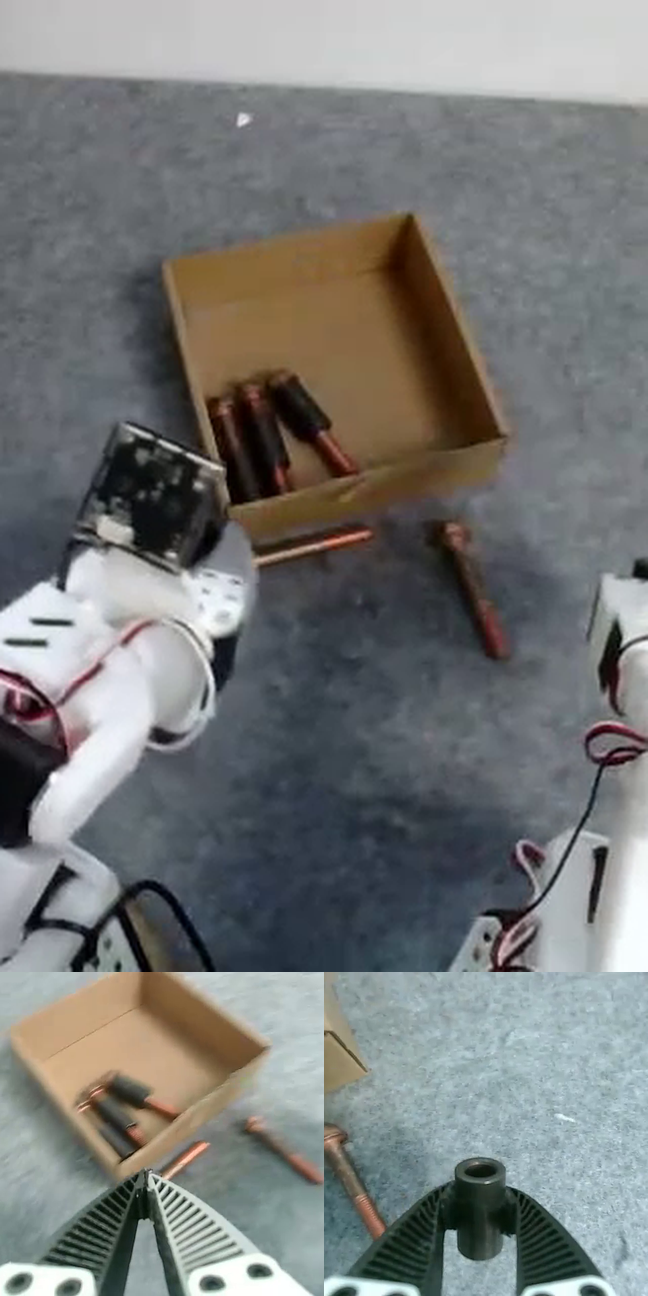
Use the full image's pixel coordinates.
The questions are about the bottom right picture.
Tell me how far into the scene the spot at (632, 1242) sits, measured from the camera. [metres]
Depth: 0.179m.
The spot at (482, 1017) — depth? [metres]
0.209m from the camera.
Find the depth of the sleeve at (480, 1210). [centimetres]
10.7cm, roughly.
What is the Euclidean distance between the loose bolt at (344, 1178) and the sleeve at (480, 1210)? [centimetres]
approx 10.7cm
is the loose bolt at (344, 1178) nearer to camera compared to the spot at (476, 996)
yes
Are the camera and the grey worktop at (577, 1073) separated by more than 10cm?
yes
